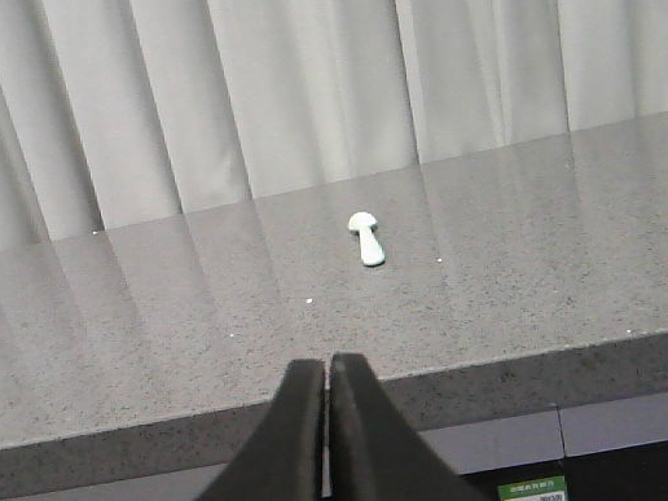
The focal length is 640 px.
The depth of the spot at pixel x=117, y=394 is 478 millimeters.
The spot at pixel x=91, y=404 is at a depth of 472 millimeters.
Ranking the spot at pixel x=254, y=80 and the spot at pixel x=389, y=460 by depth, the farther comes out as the spot at pixel x=254, y=80.
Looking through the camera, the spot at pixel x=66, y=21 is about 970 millimeters away.
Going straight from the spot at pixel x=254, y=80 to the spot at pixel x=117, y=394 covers 634 millimeters.
